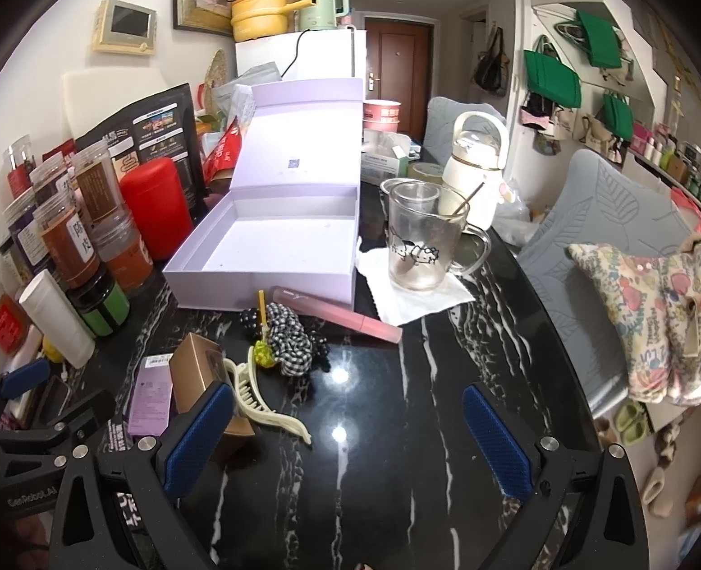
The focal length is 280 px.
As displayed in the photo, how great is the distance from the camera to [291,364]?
20.3 cm

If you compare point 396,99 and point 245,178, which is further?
point 396,99

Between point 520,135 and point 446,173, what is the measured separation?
172.3cm

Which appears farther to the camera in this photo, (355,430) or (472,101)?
(472,101)

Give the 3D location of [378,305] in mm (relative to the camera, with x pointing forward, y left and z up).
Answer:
(285, -29, -21)

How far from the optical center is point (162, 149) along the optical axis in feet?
1.197

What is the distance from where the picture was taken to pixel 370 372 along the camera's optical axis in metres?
0.244

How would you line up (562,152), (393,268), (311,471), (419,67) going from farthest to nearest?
(419,67) > (562,152) > (393,268) > (311,471)

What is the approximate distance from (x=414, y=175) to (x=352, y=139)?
150 mm

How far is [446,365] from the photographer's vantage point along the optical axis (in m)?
0.247

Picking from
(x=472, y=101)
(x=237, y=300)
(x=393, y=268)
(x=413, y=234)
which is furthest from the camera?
(x=472, y=101)

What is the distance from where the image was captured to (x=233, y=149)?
1.473 feet

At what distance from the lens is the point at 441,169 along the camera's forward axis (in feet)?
1.784

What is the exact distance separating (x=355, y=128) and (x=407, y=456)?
49.0 centimetres

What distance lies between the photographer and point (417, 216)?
24.7 centimetres

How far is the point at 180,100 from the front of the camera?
34.3 centimetres

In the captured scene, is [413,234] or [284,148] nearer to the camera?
[413,234]

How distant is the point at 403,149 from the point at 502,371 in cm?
45.0

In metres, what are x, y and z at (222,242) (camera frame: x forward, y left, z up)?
(0.398, 0.199, 0.069)

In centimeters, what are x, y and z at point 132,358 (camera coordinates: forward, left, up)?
(24.2, 25.5, -8.1)

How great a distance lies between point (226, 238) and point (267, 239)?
0.075 meters

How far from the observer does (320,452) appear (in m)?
0.188

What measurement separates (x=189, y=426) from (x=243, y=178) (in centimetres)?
43.8
